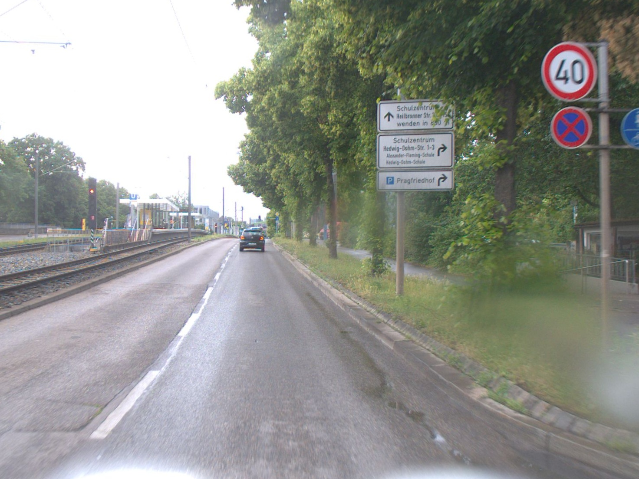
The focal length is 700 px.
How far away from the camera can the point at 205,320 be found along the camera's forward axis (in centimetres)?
1282

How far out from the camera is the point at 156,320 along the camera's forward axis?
1256 centimetres

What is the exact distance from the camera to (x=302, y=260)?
1247 inches

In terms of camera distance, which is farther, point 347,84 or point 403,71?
point 347,84

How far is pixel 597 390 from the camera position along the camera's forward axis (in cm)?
590

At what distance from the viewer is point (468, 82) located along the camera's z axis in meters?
11.0

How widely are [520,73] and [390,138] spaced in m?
4.98

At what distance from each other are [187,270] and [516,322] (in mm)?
17929

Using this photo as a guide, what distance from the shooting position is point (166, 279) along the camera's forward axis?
21.9 meters

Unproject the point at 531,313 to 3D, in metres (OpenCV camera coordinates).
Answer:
(2.94, 0.98, 9.87)

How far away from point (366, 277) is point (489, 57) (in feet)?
30.6

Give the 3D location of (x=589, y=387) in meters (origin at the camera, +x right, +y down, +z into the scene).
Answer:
(2.29, 1.20, 6.04)

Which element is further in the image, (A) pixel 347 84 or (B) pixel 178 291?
(A) pixel 347 84

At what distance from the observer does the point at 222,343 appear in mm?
10369

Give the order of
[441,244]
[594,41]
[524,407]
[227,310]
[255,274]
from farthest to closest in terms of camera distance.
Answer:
[441,244], [255,274], [227,310], [594,41], [524,407]

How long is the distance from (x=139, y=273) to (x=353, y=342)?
14.9 m

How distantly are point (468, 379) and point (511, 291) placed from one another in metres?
2.56

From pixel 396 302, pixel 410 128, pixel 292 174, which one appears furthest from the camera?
pixel 292 174

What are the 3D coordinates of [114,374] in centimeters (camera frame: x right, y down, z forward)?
(-226, 142, 768)

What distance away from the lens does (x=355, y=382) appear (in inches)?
309

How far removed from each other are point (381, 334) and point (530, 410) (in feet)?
17.5

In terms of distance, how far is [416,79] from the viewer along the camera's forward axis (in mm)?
12074

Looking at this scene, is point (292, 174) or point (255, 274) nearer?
point (255, 274)
